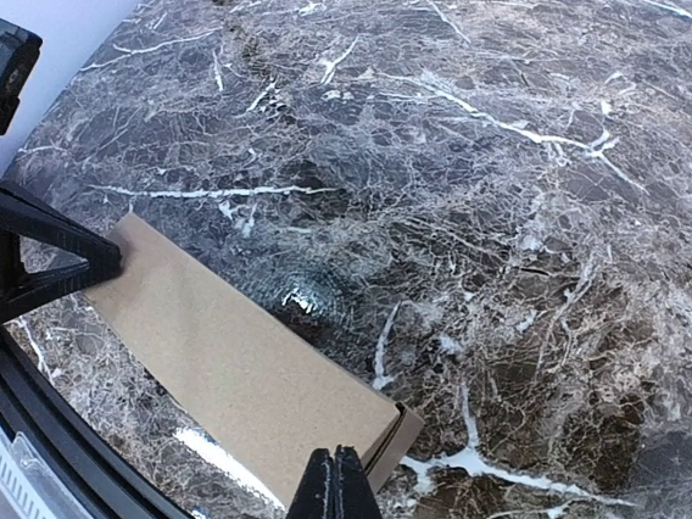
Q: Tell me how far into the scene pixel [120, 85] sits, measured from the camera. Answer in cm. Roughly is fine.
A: ~45 centimetres.
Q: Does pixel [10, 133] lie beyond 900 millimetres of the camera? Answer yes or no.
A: No.
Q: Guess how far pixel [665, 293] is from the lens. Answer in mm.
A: ~203 millimetres.
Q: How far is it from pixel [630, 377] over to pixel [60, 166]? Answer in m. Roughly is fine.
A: ~0.59 metres.
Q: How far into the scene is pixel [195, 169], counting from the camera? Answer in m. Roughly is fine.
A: ~0.34 metres.
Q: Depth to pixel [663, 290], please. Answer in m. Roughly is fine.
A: ~0.20 metres.
